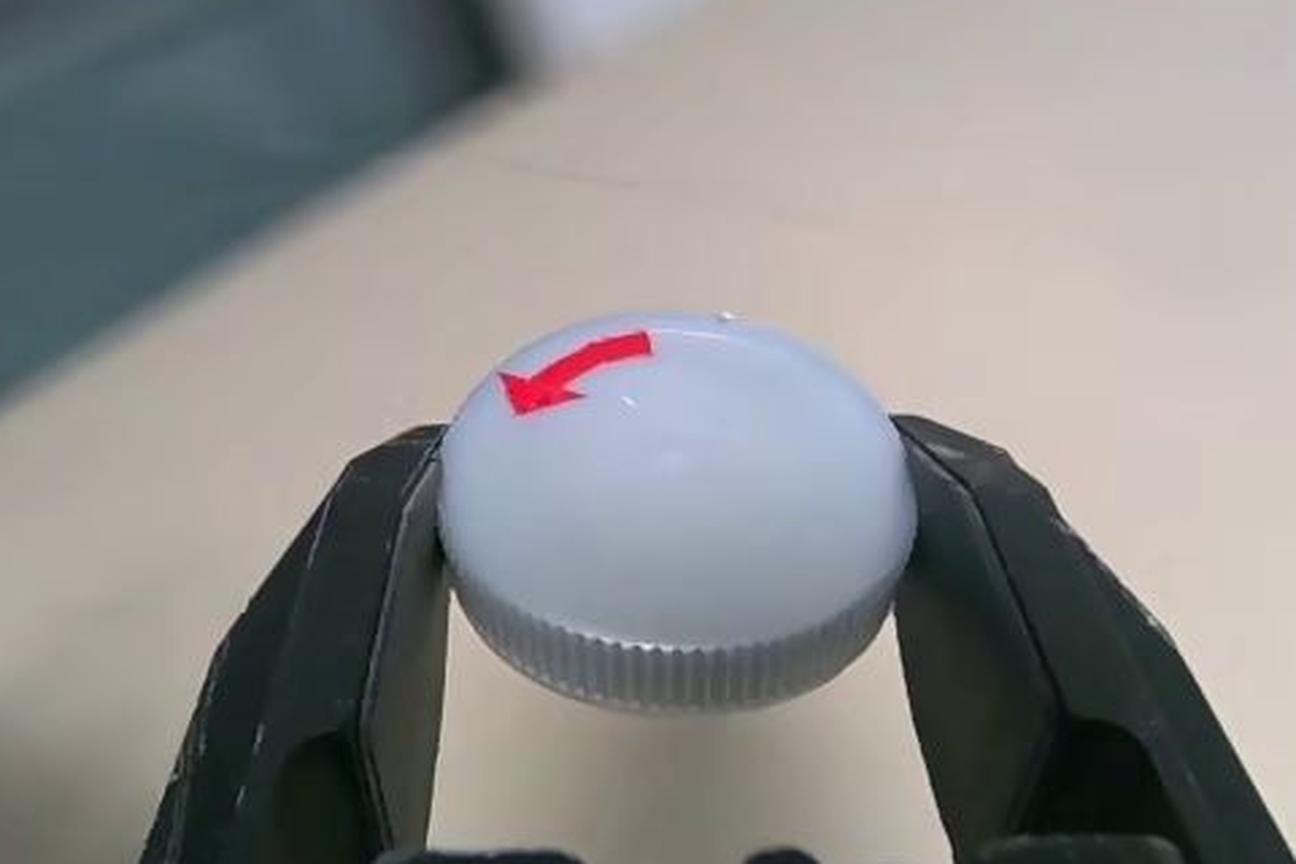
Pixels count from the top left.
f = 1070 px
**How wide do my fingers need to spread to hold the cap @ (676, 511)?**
Best guess: 4.9 cm.

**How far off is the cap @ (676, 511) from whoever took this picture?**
The depth is 10.5 cm.

